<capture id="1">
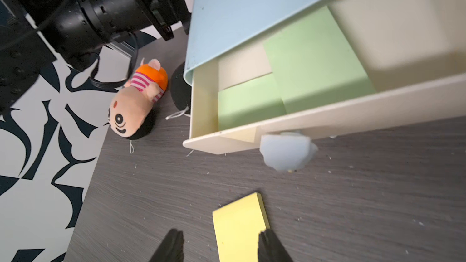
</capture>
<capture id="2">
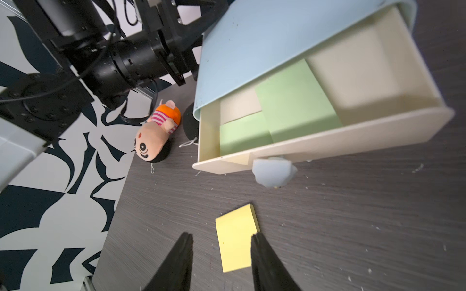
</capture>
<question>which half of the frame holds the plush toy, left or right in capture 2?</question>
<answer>Left.</answer>
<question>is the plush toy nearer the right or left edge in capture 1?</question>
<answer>Left.</answer>
